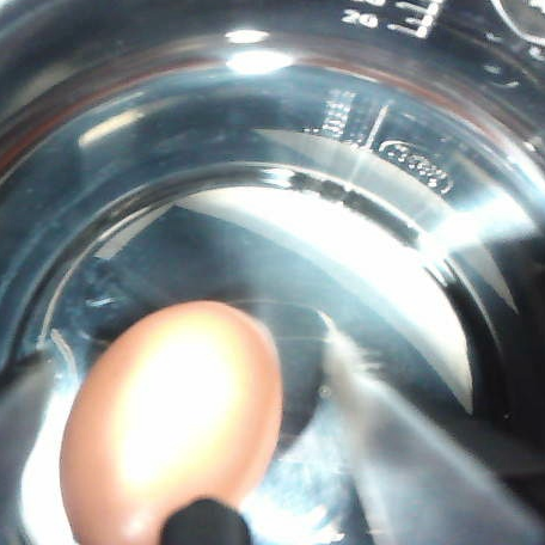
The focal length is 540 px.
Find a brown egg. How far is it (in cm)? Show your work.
Location: (176, 418)
Edge pixels: (67, 423), (280, 423)
Size in pixels = 280 − 67 = 213 px
True size ≈ 4.2 cm
Depth = focal length × true size ÷ size in pixels = 540 × 4.2 ÷ 213 = 10.6 cm
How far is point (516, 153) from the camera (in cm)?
12.8
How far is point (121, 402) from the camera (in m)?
0.101
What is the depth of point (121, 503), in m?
0.094
